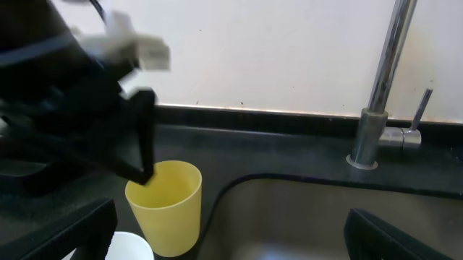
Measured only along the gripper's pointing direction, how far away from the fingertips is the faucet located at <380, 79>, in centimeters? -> 25.9 cm
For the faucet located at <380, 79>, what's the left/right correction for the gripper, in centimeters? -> Right: 20.4 cm
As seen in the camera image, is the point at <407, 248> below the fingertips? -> Yes
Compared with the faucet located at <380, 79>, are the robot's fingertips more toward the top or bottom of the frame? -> Bottom
